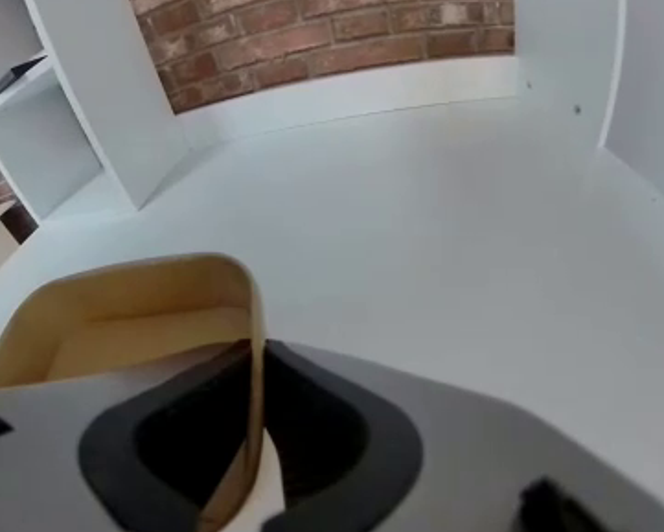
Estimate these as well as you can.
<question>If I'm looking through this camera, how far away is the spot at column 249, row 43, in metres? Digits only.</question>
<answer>0.427</answer>
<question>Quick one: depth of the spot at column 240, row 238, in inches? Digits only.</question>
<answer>11.5</answer>
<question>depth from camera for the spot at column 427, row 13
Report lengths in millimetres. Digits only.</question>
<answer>421</answer>
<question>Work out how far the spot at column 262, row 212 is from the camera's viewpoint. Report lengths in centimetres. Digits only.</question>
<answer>31.9</answer>
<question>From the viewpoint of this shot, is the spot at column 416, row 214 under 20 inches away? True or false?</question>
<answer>True</answer>
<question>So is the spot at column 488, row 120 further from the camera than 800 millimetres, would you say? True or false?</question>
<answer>False</answer>
